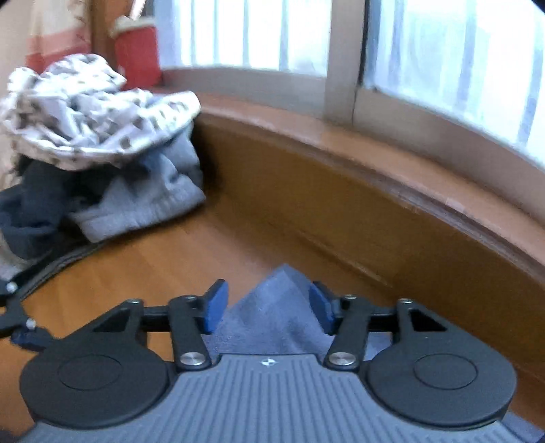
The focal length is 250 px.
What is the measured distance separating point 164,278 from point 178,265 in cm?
2.3

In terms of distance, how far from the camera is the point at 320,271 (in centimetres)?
26.6

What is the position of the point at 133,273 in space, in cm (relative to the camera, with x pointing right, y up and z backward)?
(-15.4, -5.1, -25.9)

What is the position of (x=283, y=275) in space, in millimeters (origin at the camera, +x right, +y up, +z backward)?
(16, -47, -255)

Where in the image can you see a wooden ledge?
(375, 153)

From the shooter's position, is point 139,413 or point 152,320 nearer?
point 139,413

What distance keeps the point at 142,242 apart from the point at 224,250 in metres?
0.114

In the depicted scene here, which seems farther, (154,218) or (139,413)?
(154,218)

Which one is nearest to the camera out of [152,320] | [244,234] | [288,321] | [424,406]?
[424,406]

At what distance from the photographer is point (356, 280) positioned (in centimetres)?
25.3

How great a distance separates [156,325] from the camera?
82 millimetres

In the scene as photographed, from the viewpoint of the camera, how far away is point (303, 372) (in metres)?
0.053

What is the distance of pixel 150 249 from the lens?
0.290 meters

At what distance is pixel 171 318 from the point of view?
0.257ft

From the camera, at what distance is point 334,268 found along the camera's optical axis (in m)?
0.267

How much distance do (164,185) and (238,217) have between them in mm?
111

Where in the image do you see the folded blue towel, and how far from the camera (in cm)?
(277, 307), 22.5 cm

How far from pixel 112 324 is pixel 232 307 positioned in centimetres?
16.2

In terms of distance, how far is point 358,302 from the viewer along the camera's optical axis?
9.1 centimetres
